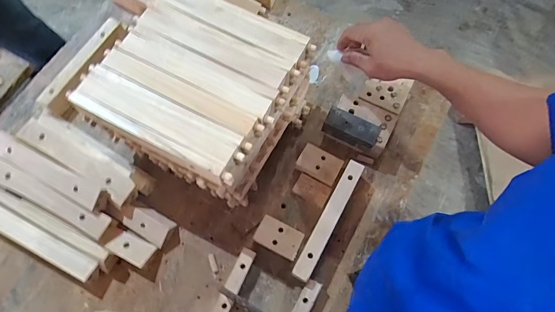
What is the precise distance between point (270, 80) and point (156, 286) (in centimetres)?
39.4

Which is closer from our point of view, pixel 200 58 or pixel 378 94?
pixel 200 58

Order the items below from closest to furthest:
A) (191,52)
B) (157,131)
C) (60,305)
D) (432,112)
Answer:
(157,131)
(191,52)
(60,305)
(432,112)

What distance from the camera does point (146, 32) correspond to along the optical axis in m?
0.56

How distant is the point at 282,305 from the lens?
1.988ft

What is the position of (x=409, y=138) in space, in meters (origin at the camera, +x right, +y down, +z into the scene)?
(0.259, -0.034, 0.710)

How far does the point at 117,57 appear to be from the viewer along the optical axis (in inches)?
21.23

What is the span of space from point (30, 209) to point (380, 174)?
2.041 ft

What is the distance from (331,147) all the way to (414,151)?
0.16 meters

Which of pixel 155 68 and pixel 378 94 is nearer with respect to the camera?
pixel 155 68

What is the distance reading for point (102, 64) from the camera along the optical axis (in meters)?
0.53

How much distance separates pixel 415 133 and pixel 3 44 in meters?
1.08

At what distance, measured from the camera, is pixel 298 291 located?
0.61m

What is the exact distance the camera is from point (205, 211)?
0.67 m

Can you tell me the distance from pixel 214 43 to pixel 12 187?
0.43 metres

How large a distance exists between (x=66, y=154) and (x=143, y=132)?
23.9 centimetres

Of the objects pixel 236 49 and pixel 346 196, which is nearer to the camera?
pixel 236 49

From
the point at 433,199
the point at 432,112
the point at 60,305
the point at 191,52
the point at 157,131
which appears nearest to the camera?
the point at 157,131

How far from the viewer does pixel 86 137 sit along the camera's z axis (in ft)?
2.27

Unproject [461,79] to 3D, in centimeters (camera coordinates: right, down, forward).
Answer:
(24.0, -10.0, 47.6)

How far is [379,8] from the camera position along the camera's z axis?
1792 mm

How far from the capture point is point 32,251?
0.61m

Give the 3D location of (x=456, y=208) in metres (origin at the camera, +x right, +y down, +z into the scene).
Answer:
(0.712, 0.207, 1.445)
